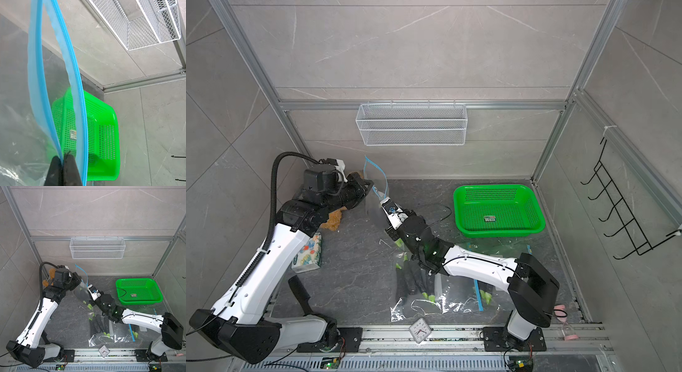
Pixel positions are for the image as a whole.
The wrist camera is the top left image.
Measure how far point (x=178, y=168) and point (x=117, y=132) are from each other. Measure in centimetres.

25.9 centimetres

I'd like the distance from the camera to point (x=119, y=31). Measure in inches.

17.9 inches

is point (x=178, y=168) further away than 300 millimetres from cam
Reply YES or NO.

YES

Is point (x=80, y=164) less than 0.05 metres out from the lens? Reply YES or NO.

NO

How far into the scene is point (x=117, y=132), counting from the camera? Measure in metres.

0.785 metres

